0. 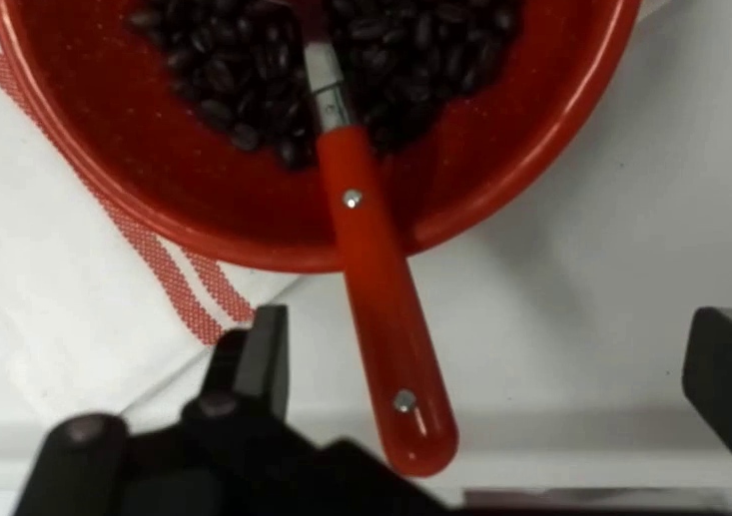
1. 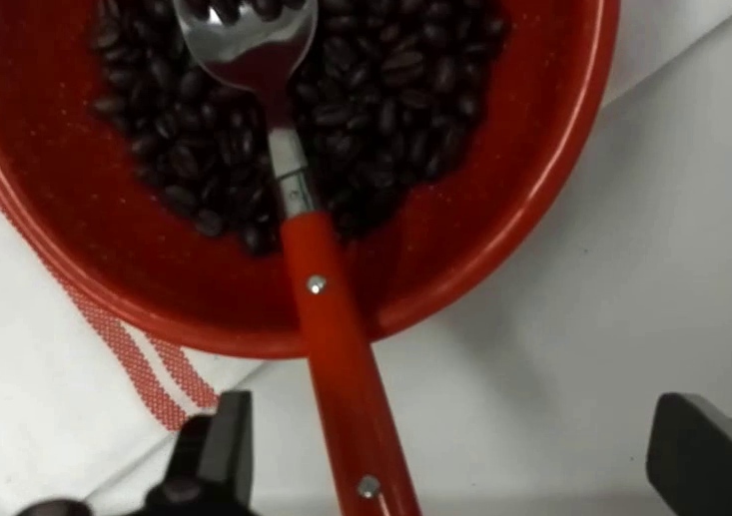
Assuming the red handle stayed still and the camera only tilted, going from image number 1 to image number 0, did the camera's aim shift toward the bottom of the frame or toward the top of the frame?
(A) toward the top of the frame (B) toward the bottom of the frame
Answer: B
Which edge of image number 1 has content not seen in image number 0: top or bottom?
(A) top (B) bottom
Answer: A
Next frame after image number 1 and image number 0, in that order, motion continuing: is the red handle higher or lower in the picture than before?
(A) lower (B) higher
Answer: B
